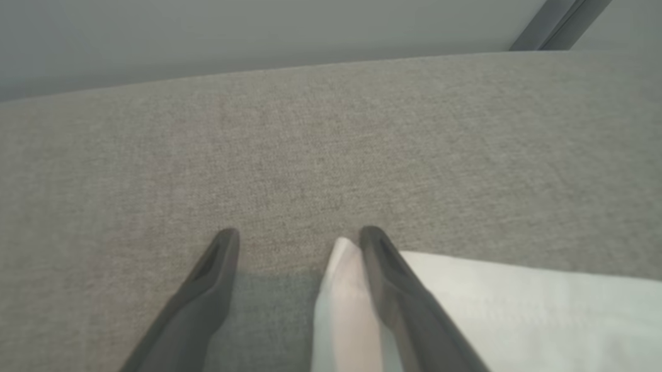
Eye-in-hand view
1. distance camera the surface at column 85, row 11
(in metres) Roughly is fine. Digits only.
0.28
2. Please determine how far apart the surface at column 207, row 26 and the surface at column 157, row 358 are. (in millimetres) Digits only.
370
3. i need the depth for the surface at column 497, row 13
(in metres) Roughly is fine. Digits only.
0.47
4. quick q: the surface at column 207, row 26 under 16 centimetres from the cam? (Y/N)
N
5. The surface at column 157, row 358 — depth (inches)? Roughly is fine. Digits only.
2
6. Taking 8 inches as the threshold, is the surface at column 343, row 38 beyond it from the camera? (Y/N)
Y
